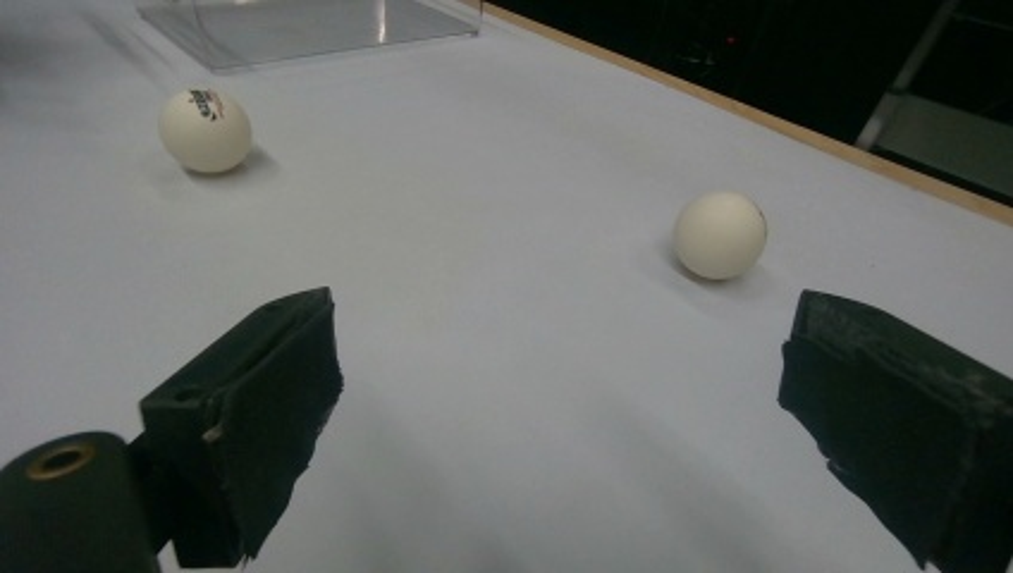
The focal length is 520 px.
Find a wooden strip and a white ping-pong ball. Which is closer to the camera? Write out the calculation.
Wooden strip: at (913, 182), depth ≈ 35.4 cm
White ping-pong ball: at (206, 132), depth ≈ 23.7 cm
Depths: 23.7 < 35.4
Closer to the camera: white ping-pong ball
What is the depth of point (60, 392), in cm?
15.9
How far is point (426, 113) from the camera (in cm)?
34.7
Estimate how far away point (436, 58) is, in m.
0.430
